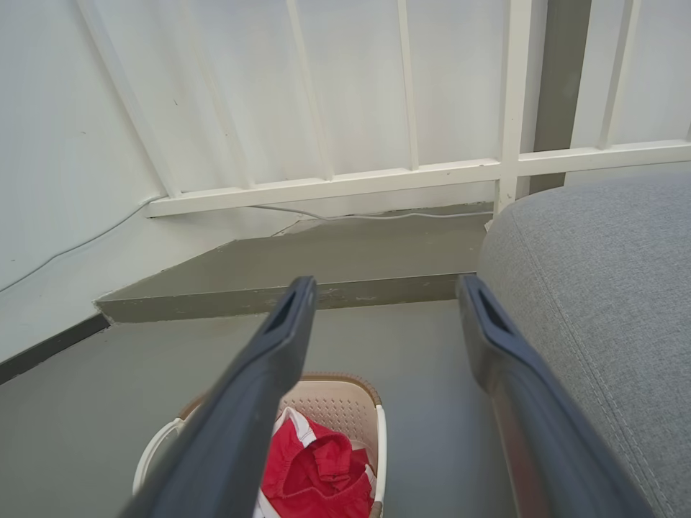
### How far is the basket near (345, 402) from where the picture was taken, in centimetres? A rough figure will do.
Roughly 50 cm from the viewpoint.

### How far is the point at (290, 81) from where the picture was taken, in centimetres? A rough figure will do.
Roughly 93 cm from the viewpoint.

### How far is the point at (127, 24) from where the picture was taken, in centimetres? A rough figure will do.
Roughly 75 cm from the viewpoint.

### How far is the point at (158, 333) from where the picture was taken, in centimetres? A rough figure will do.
Roughly 88 cm from the viewpoint.

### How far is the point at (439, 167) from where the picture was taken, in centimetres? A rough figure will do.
Roughly 77 cm from the viewpoint.

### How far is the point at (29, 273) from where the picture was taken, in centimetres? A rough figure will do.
Roughly 80 cm from the viewpoint.

